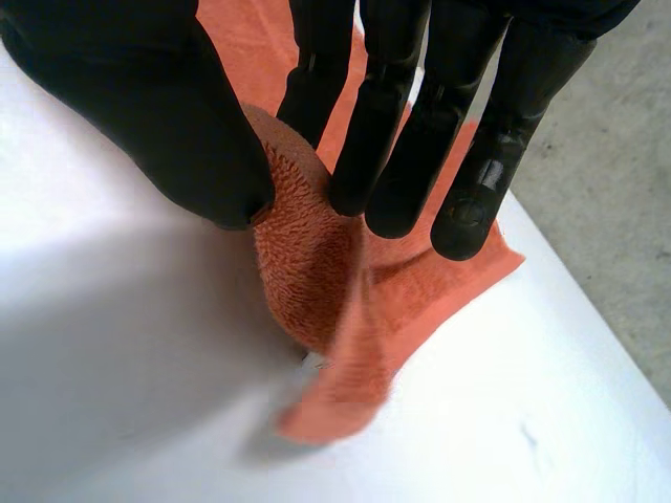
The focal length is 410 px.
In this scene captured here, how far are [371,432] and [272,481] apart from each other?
60 mm

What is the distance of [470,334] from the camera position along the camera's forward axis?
306 mm

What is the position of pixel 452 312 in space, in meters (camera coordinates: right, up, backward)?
(0.085, -0.046, -0.292)

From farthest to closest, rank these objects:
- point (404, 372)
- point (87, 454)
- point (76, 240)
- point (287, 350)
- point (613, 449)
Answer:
point (613, 449)
point (404, 372)
point (287, 350)
point (76, 240)
point (87, 454)

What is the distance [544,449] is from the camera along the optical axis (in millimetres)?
286

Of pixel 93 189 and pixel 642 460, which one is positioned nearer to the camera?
pixel 93 189

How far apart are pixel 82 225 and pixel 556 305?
0.478m

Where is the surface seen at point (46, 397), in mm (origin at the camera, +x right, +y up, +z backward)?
(-90, -47, -130)

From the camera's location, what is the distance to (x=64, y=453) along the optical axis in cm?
12.5

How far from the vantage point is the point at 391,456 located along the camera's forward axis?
0.201 meters

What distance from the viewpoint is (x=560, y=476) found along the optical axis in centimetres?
28.2

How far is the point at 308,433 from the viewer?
176 mm

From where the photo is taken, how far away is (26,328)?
0.135m

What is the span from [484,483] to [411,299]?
11.4 cm

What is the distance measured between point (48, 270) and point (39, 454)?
61 millimetres

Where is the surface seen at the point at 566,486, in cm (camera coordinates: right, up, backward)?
(16.1, -16.3, -28.0)

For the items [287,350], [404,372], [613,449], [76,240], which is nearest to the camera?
[76,240]

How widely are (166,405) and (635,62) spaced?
0.639 metres

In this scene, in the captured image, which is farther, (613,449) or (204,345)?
(613,449)

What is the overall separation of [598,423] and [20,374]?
0.433 meters

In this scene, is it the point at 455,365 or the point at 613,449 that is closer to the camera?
the point at 455,365

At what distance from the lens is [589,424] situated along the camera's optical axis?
0.356m

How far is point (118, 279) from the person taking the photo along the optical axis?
161mm
